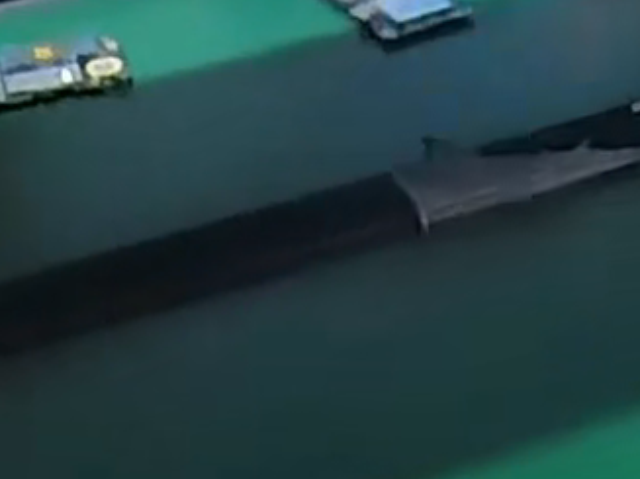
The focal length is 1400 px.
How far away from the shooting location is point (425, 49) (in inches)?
33.78

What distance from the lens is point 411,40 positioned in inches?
33.34

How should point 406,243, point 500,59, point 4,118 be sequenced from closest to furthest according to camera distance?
point 406,243, point 4,118, point 500,59

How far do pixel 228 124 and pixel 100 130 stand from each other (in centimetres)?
7.5

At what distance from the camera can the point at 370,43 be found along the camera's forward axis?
84.3cm

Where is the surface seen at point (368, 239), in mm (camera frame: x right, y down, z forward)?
(24, 0, 690)

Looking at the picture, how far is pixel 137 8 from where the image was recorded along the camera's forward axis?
88.4 cm

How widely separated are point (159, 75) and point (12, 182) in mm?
105

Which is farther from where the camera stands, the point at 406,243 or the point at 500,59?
the point at 500,59

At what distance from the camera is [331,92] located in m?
0.84

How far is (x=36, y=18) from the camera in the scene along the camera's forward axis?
0.88 meters

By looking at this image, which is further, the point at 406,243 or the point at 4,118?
the point at 4,118

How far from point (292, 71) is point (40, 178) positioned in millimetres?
161

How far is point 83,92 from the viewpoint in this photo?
0.81 metres

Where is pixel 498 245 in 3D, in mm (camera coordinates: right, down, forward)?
(92, 3, 719)

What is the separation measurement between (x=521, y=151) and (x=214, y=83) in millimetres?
204

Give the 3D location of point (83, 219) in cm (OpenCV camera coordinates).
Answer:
(-13.8, -1.2, 82.1)

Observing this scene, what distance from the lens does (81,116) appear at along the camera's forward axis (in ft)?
2.66

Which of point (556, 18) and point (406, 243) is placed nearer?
point (406, 243)

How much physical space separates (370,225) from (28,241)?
233 mm

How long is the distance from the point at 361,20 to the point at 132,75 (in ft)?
0.47

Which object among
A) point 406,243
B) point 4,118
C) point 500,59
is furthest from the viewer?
point 500,59

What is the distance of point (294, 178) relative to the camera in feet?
2.79
